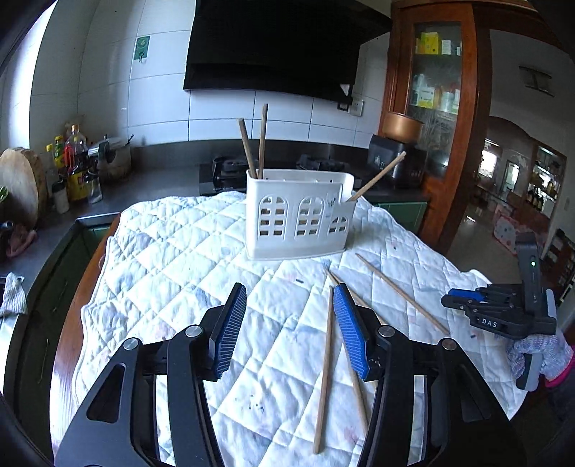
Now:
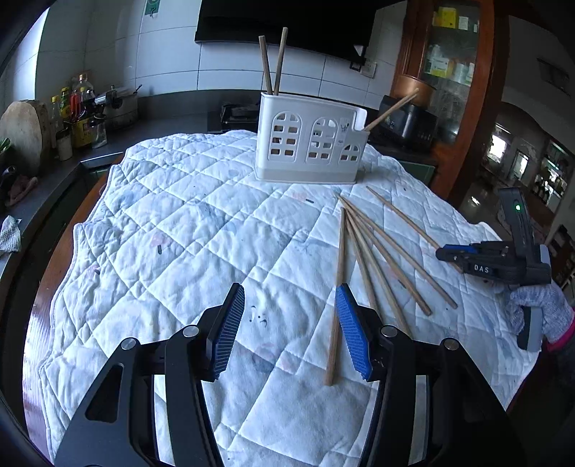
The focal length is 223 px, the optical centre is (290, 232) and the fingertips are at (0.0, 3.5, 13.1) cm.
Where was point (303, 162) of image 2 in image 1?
[292, 240]
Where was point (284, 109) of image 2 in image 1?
[270, 192]
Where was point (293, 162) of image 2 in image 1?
[282, 241]
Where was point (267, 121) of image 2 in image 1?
[254, 205]
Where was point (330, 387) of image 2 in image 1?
[317, 455]
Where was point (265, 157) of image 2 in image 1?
[255, 239]
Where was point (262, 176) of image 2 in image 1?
[253, 255]
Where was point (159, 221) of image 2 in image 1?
[160, 309]
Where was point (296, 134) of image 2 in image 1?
[283, 215]
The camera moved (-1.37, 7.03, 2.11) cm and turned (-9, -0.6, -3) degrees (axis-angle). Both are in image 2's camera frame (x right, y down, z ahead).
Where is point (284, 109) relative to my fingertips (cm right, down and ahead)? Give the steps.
Match in image 1: (270, 192)
Lens distortion: too large to triangulate
Depth ≈ 28.9 cm
Right of the camera ≈ -0.8 cm
Down from the camera ≈ -18.0 cm
Offset = (right, down, depth) − fingertips = (-0.8, -18.0, 28.9) − (0.0, 3.5, 13.1) = (-0.8, -21.5, 15.8) cm
Is that point where the fingertips would close? no
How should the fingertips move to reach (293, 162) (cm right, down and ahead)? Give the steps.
Match in image 1: (282, 241)
Lens distortion: too large to triangulate
Depth ≈ 35.1 cm
Right of the camera ≈ 0.6 cm
Down from the camera ≈ -11.5 cm
Offset = (right, down, depth) − fingertips = (0.6, -11.5, 35.1) − (0.0, 3.5, 13.1) = (0.6, -15.0, 22.0) cm
Is that point where the fingertips would close? no
